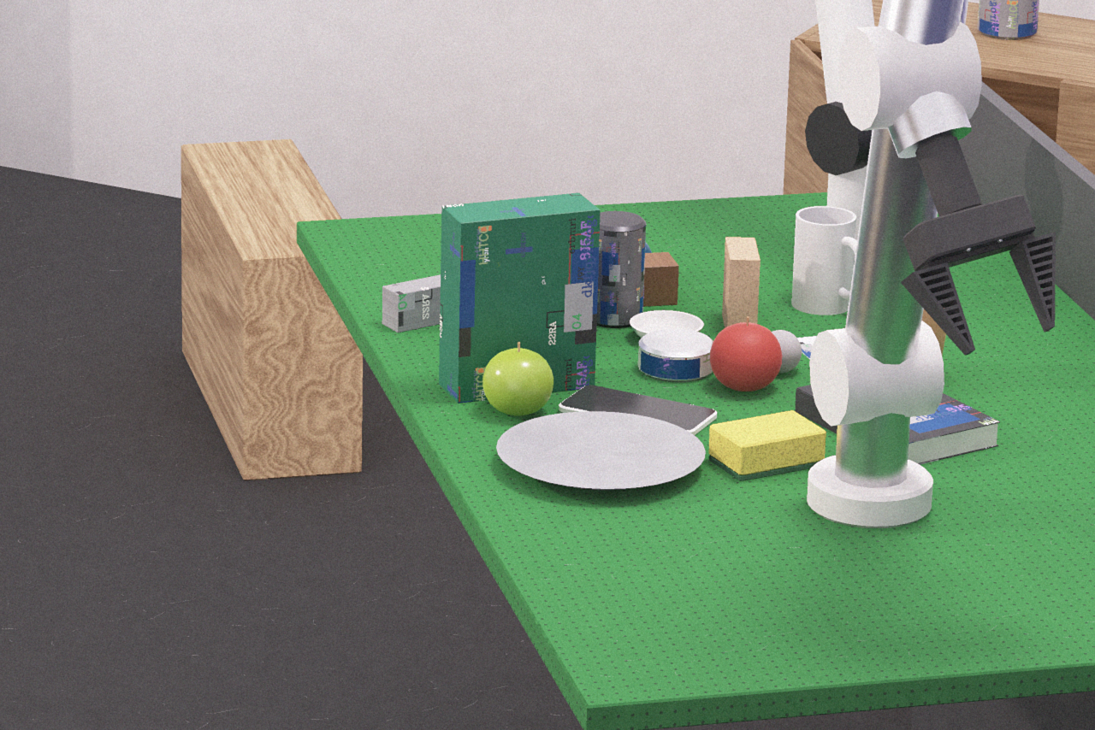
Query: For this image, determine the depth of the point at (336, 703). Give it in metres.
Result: Roughly 5.82 m from the viewpoint.
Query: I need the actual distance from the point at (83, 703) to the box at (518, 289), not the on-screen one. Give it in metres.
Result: It comes to 1.63 m.
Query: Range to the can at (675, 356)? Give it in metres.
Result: It's 4.50 m away.
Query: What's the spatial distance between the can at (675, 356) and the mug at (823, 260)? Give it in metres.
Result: About 0.30 m apart.
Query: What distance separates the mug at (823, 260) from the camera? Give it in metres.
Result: Depth: 4.71 m.
